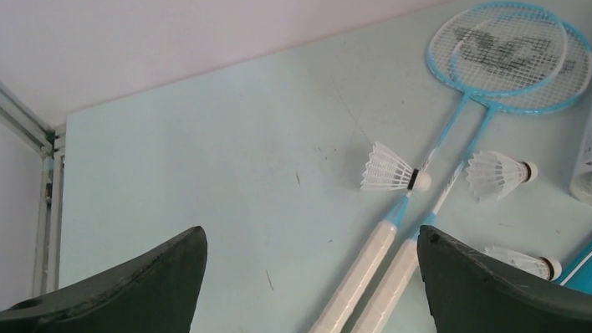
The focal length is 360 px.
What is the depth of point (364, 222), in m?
0.44
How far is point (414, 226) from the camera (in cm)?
43.1
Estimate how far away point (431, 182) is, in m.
0.46
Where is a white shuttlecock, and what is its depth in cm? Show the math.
Position in the image: (388, 176)
Edges: (365, 164), (431, 182)
Apparent size = √((431 − 365)² + (182 − 164)²) = 68 px
Actual size ≈ 8.1 cm
Depth = focal length × actual size / apparent size = 360 × 8.1 / 68 = 42.9 cm
